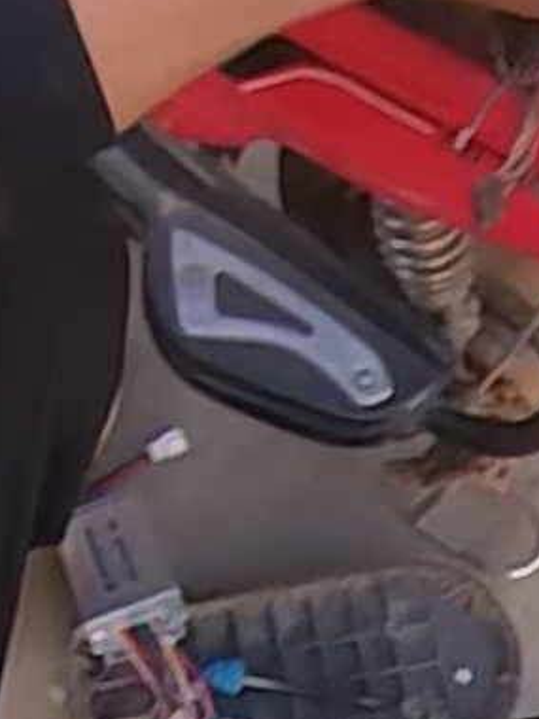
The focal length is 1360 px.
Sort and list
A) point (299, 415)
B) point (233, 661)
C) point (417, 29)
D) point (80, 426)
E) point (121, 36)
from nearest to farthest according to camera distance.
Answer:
1. point (121, 36)
2. point (417, 29)
3. point (80, 426)
4. point (299, 415)
5. point (233, 661)

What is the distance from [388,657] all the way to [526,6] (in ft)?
1.93

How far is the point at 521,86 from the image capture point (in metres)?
0.51

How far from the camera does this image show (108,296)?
613 mm

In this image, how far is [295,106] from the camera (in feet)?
1.99

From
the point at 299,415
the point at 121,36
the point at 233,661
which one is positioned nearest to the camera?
the point at 121,36

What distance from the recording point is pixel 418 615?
97.1 centimetres

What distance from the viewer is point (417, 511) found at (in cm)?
102.1

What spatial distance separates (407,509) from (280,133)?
454mm

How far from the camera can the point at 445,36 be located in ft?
1.76

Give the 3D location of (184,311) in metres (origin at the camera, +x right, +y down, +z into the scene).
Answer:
(-0.048, -0.027, 0.765)

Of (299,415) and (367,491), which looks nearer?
(299,415)

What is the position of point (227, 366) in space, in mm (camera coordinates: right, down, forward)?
(-23, 4, 762)

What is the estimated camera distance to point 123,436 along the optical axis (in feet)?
3.36

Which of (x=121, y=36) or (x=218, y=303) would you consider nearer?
(x=121, y=36)

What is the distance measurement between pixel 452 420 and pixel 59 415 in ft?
0.76

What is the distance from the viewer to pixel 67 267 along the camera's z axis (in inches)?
23.55

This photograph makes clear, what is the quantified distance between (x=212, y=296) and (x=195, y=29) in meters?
0.32

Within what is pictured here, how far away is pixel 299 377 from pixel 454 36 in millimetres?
263

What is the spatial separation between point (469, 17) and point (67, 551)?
1.842ft

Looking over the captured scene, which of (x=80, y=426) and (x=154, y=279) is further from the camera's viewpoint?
(x=154, y=279)

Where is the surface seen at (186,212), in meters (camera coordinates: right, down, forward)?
(-0.047, -0.081, 0.769)

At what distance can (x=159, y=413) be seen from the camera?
1.02 metres
